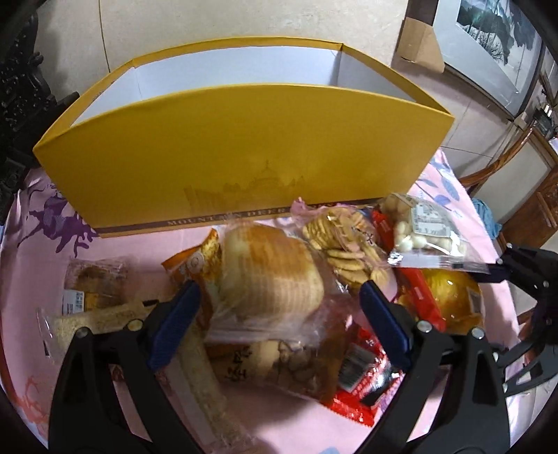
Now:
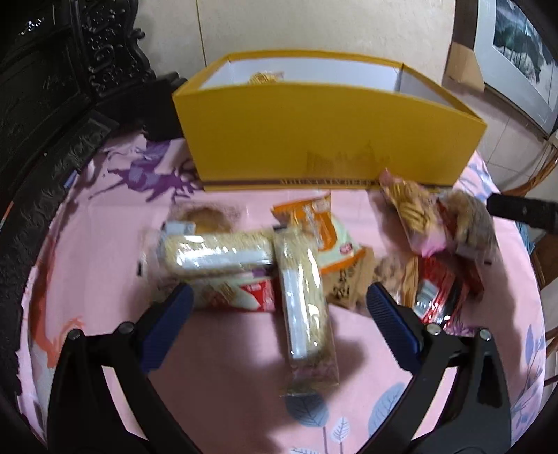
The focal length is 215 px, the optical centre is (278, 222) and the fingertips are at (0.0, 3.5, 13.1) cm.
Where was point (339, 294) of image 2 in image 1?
[235, 377]
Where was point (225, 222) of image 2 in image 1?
[113, 286]
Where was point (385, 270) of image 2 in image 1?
[293, 349]
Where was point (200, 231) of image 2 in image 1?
[89, 302]
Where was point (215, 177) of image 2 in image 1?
[105, 225]
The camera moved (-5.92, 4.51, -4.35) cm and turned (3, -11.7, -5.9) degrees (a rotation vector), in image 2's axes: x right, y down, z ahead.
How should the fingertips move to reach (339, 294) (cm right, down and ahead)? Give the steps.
Same point in image 1: (235, 377)
Lens distortion: too large to triangulate
Depth by eye ≈ 14.7 cm
Right of the camera ≈ 4.5 cm
Down from the camera ≈ 5.2 cm
From the fingertips = (right, down, depth) - fingertips = (4.5, 5.2, 14.7) - (0.0, 3.5, 13.1) = (4.5, 1.7, 1.6) cm
If I closed now, would that point be between the fingertips? no
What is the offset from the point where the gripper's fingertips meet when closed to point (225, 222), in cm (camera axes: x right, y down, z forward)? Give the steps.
Same point in image 1: (113, 286)
Lens distortion: too large to triangulate
Depth by eye ≈ 18.9 cm
Right of the camera = (x - centre x) × depth / focal length = (225 - 278) × 18.9 / 215 = -4.7 cm
Down from the camera = (y - centre y) × depth / focal length = (222 - 222) × 18.9 / 215 = 0.0 cm
From the fingertips = (right, down, depth) - fingertips = (-4.7, 0.0, 18.9) - (0.0, 3.5, 13.1) = (-4.7, -3.5, 5.8) cm
If I closed now, would that point be between the fingertips? no
